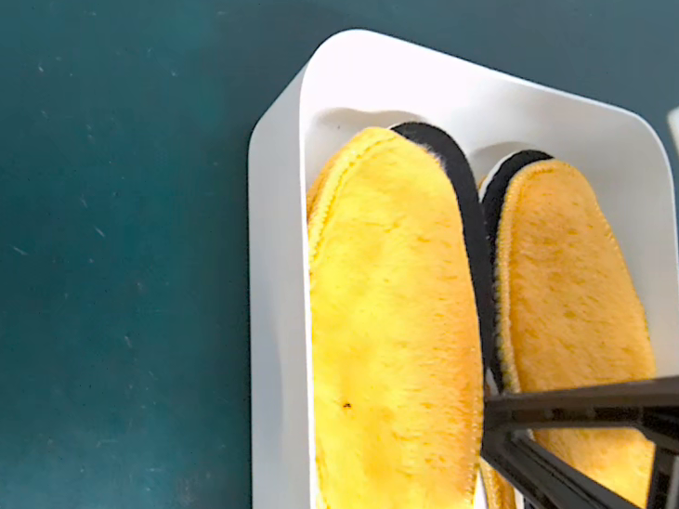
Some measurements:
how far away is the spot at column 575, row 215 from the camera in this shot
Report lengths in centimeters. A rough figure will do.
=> Roughly 27 centimeters.
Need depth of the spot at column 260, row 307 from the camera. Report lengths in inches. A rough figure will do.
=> Roughly 8 inches.
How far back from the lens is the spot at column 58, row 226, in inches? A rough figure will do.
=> Roughly 6 inches.
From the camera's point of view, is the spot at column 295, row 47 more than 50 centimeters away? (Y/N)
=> N.
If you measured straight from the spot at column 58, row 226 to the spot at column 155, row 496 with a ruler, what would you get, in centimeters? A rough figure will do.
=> Roughly 8 centimeters.
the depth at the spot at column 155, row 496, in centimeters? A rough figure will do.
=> Roughly 17 centimeters.
